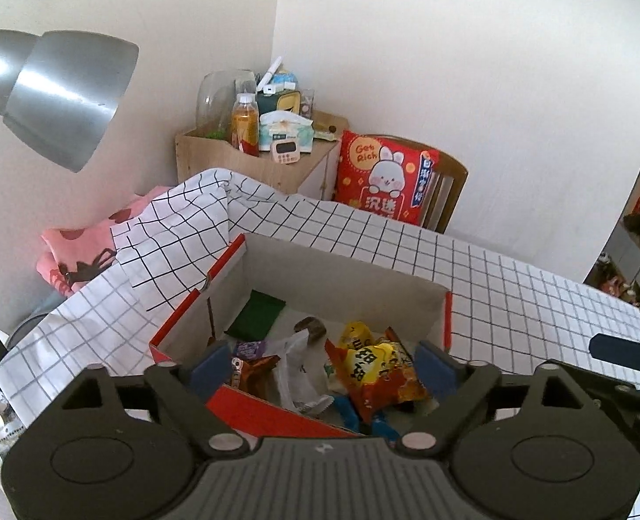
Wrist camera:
Operator: Find the depth of the spot at (291,37). [mm]
Robot: 1029 millimeters.
Operator: How far off is the spot at (481,251) from whoever took this picture? [mm]
Robot: 650 millimeters.
Operator: Need to know the nearer one: the spot at (199,199) or the spot at (390,72).
Robot: The spot at (199,199).
Operator: From where this photo was taken, how far away is the spot at (536,180)? [mm]
Robot: 1057 millimeters.
Operator: does the spot at (430,115) exceed 800 millimeters in distance from the camera
Yes or no?
Robot: Yes.
Operator: How far back from the lens is the spot at (454,124)? [mm]
Robot: 1058 millimeters.
